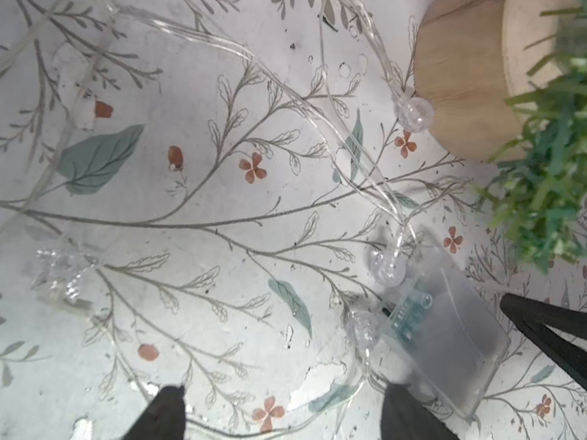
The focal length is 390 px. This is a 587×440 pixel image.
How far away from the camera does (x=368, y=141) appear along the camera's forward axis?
7.34 inches

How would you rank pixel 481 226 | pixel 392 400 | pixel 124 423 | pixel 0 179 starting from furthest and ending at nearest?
1. pixel 481 226
2. pixel 124 423
3. pixel 0 179
4. pixel 392 400

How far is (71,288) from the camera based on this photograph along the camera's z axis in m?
0.138

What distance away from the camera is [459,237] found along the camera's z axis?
0.217 m

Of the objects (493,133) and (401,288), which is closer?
(493,133)

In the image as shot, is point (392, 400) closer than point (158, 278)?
Yes

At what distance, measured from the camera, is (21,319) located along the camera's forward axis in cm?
13.3

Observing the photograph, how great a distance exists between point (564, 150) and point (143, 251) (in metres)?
0.135

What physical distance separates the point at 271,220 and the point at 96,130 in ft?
0.246

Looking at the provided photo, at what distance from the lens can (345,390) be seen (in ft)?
0.635

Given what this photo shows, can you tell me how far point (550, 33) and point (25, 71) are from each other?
203 millimetres

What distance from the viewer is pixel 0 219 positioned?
0.417ft

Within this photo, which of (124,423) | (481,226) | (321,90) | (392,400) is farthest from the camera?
(481,226)

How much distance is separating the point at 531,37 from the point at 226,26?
12.6 centimetres

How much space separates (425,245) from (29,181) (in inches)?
7.03

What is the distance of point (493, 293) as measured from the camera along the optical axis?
0.762ft

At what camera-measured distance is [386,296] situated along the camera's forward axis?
0.199m

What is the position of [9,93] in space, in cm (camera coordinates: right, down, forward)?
(-9.3, -4.0, 12.4)

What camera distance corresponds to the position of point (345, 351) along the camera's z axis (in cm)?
19.1

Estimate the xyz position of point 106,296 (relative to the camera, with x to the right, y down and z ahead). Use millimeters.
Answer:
(-68, 25, 144)

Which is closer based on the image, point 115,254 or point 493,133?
point 115,254

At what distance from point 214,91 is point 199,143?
0.020 metres

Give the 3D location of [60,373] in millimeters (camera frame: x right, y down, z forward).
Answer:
(-81, 50, 140)
